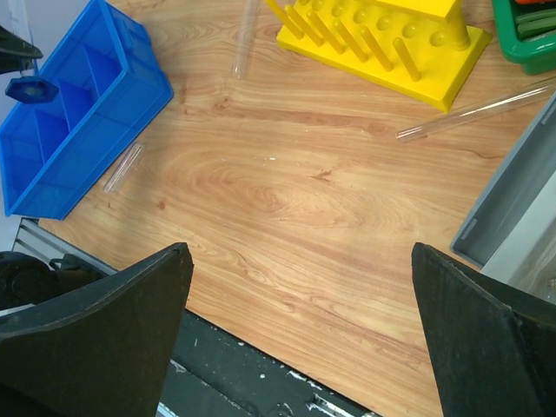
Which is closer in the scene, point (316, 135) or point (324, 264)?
point (324, 264)

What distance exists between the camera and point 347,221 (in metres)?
0.38

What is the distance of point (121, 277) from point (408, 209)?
0.958 feet

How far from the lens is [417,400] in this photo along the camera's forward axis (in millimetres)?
314

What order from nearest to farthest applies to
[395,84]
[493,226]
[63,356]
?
[63,356]
[493,226]
[395,84]

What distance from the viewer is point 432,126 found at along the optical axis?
340mm

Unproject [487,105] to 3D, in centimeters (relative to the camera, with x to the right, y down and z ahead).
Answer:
(18.6, -9.1, 31.6)

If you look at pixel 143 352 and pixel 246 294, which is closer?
pixel 143 352

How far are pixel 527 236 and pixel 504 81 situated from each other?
8.30 inches

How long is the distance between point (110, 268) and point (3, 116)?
0.38m

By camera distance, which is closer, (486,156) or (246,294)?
(486,156)

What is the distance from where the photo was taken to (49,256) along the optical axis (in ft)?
2.32

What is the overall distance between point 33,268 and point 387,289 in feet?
1.48

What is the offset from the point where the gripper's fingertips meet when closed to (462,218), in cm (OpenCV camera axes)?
(15.9, -0.8, 16.8)

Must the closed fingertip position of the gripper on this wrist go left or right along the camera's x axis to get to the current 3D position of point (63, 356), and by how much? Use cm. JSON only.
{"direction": "left", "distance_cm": 4.5}

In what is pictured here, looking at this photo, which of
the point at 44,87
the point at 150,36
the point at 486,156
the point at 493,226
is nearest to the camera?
the point at 493,226

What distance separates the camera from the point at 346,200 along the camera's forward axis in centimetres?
38.4

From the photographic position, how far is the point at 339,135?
0.40 m

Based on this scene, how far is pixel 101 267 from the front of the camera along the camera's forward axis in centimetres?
60.9

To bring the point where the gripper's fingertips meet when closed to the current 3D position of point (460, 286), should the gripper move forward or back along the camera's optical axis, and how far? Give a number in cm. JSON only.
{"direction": "back", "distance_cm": 5.2}

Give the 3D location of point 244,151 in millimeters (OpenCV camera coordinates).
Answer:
(-41, -72, 476)

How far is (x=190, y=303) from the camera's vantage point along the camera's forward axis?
48.5 cm

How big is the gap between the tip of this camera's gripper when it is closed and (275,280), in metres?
0.28

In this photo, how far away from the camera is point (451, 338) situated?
105 mm

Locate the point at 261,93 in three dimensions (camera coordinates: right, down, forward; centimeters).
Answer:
(-2.0, -14.7, 47.6)

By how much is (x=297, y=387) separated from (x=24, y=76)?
19.21 inches

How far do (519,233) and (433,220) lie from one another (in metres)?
0.16
